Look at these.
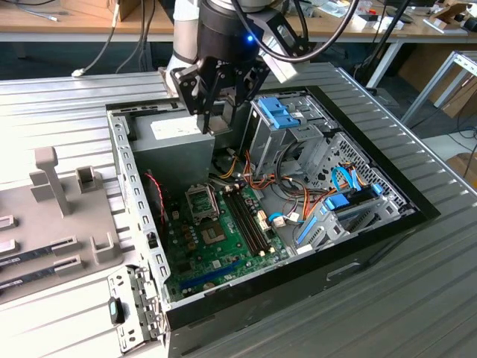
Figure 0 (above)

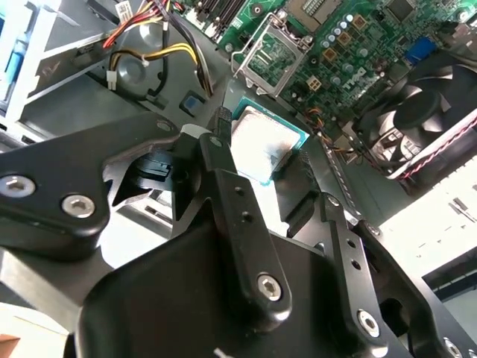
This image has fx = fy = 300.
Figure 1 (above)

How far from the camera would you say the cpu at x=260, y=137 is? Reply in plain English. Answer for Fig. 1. Its depth is about 14.5cm.
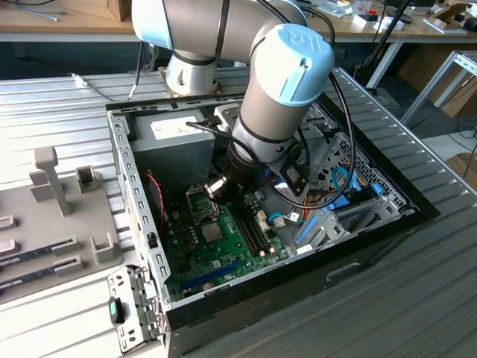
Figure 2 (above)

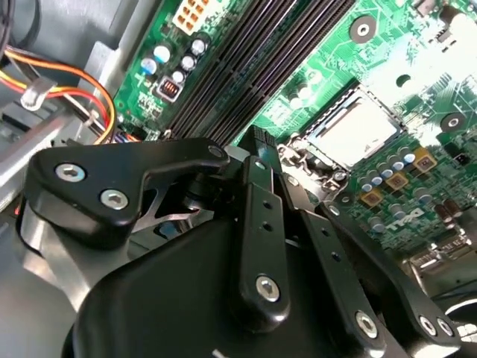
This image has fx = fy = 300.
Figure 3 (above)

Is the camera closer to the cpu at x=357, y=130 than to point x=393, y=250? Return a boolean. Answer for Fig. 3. True
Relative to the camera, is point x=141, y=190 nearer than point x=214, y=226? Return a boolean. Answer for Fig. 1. False
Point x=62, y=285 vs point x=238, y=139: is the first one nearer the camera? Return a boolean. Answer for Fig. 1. True
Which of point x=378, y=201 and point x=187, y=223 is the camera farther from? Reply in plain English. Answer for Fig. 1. Probably point x=378, y=201.
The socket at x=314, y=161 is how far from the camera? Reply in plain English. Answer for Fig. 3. Roughly 18.2cm.
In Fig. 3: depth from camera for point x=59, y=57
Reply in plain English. Around 17.0cm.
